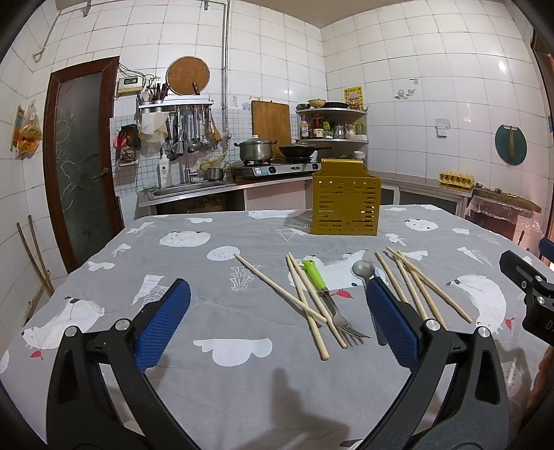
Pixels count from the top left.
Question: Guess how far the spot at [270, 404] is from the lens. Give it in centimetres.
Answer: Around 12.2 cm

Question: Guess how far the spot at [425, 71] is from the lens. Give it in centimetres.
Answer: Around 124.4 cm

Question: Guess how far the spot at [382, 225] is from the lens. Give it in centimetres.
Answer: Around 50.0 cm

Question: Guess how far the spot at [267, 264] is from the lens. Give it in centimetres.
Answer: Around 35.0 cm

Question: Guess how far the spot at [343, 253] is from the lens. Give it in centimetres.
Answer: Around 37.5 cm

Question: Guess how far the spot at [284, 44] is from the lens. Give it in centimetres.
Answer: Around 174.1 cm

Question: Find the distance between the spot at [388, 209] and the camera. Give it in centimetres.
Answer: Around 61.5 cm

